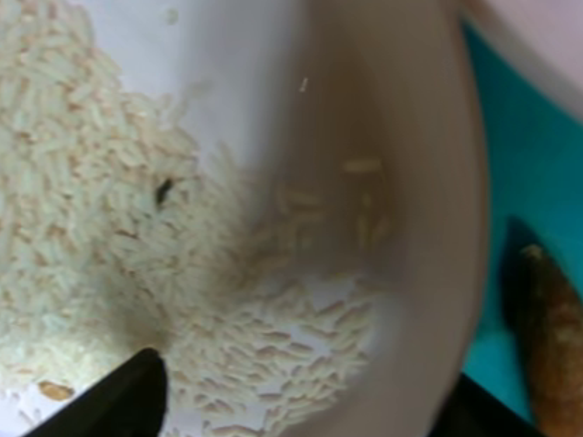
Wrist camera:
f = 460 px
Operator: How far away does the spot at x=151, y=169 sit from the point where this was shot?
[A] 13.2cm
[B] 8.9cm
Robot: B
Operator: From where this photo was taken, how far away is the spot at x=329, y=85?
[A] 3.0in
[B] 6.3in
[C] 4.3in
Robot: A
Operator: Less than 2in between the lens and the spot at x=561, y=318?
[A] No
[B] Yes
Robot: A
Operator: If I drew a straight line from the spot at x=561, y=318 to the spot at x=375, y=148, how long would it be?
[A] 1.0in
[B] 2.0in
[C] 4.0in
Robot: B
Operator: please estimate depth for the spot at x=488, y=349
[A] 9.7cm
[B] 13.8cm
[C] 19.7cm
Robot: A
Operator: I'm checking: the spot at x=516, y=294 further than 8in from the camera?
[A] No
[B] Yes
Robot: A
